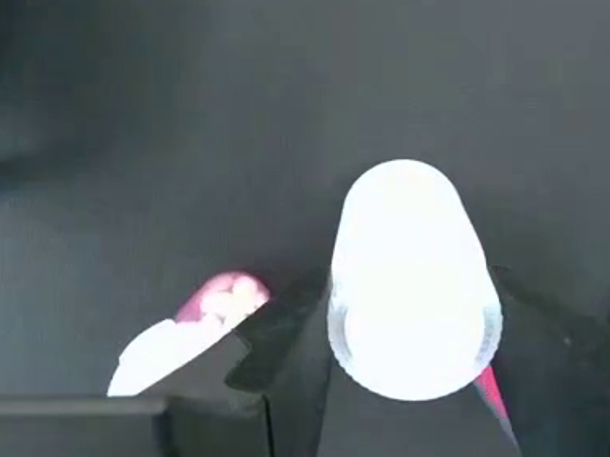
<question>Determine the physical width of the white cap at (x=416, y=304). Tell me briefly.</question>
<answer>3 centimetres or so.</answer>
